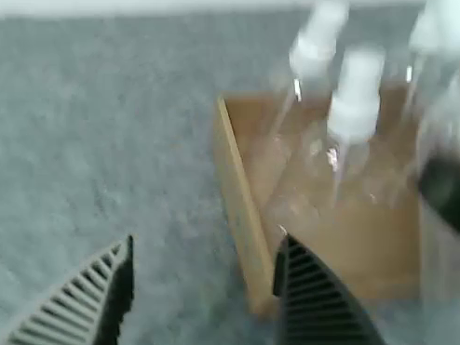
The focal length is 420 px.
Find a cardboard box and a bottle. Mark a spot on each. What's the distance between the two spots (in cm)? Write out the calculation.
Cardboard box: at (371, 248), depth ≈ 27.7 cm
Bottle: at (325, 175), depth ≈ 30.2 cm
Offset in the image plane ≈ 5.3 cm
Depth offset = 30.2 − 27.7 = 2.5 cm
Straight-line distance = √(offset in the image plane² + depth offset²) = √(5.3² + 2.5²) = 5.9 cm
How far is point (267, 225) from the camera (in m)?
0.283
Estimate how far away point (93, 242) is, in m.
0.275
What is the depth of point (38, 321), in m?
0.092
